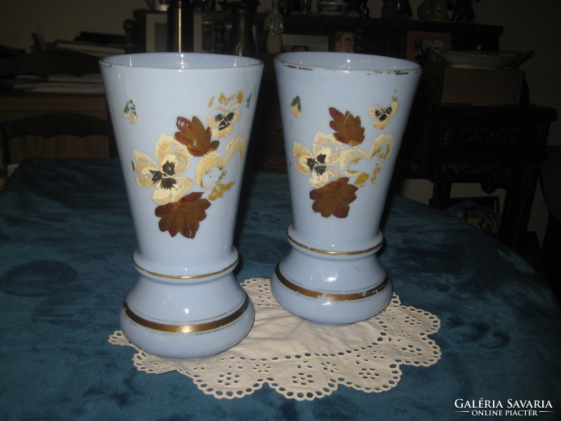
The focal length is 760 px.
The longest visible dimension of the light blue vase located at 184,196 is twenty-eight centimetres.
In reality, between the white lace doily and the vase pedestal foot located at 186,317, the bigger object is the white lace doily.
Relative to the camera, the vase pedestal foot located at 186,317 sits at a depth of seventy-four centimetres.
Measured from the camera, the white lace doily is seventy-four centimetres away.
The distance from the camera to the light blue vase located at 184,196 is sixty-nine centimetres.
